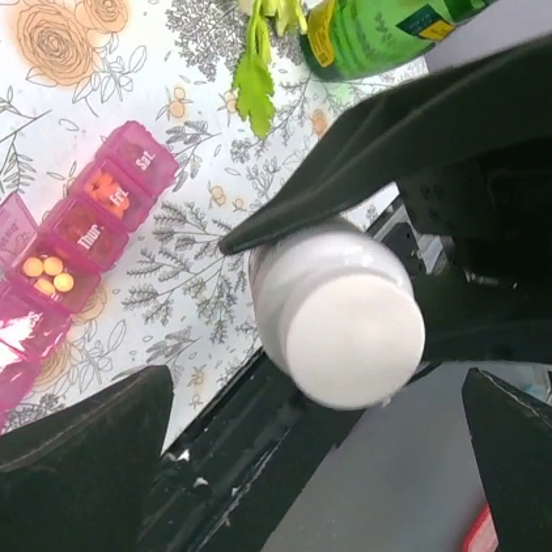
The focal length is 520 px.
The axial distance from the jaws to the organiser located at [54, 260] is 121 millimeters.
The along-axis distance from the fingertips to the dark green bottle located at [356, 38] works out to 322 millimeters.
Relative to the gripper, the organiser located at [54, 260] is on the left.
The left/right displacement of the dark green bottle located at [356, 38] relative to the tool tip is 25 millimeters to the right.
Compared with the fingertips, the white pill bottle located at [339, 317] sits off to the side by 6 millimeters to the right.
